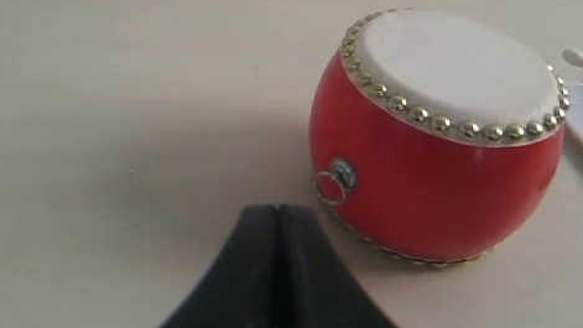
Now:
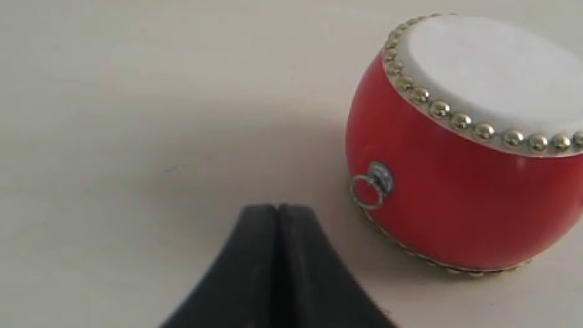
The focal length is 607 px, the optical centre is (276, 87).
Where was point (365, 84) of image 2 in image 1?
[326, 82]
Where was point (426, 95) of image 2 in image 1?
[383, 90]
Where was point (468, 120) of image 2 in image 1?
[425, 113]
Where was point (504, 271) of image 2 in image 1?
[467, 261]
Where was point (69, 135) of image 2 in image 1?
[29, 143]
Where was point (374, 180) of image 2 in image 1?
[336, 175]
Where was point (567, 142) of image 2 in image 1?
[521, 132]
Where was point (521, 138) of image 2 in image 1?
[476, 129]
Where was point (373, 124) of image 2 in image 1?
[334, 121]
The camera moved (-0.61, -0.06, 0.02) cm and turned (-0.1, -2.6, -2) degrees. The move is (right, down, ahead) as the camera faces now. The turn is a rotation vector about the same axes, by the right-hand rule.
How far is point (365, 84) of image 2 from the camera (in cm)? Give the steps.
In image 1: (326, 82)
Lens distortion: small
Without the rotation = (326, 82) rotated by (0.1, 2.6, 2) degrees = (354, 83)
Shift in x = 354 - 365 = -11 px
Pixels from centre = 354 - 276 = 78 px
Depth = (focal length * move right - pixels from centre * move ahead) / shift = (607 * (-0.61) - 78 * 0.02) / (-11) = (-370.27 - 1.56) / (-11) = -371.83 / (-11) = 33.8 cm
